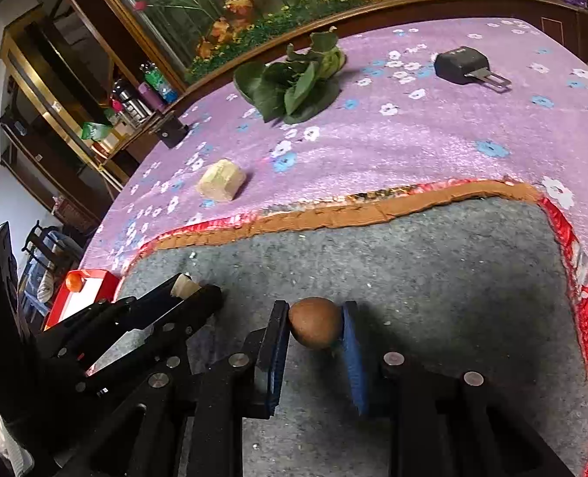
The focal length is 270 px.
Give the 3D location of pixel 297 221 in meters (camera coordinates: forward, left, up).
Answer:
(0.171, -0.002, 0.011)

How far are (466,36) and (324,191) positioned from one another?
0.349 m

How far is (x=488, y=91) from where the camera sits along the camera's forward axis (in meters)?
0.170

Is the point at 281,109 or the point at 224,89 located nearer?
the point at 281,109

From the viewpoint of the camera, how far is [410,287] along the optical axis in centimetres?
11.7

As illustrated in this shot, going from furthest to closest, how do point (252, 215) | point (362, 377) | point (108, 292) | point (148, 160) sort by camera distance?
point (148, 160)
point (108, 292)
point (252, 215)
point (362, 377)

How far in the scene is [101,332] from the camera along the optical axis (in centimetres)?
12.7

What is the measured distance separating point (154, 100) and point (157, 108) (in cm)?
5.5

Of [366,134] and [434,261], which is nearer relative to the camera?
[434,261]

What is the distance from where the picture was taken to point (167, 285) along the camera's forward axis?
165mm

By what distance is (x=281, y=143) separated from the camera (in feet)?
0.867

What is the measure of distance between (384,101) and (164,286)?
25.0cm

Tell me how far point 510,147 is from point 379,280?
0.440ft

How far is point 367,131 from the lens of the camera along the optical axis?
0.207m

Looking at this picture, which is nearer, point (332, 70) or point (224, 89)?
point (332, 70)

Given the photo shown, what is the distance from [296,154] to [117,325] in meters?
0.199

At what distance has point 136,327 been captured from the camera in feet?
0.474

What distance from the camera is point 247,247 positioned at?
0.608 feet

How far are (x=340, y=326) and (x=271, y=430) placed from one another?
68 mm

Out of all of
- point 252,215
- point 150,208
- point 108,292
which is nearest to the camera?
point 252,215

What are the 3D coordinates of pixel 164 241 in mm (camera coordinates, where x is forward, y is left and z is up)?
(245, 128, -3)

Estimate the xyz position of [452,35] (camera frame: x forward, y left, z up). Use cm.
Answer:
(25.6, -22.5, 30.2)

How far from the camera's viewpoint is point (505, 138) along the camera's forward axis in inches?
5.39
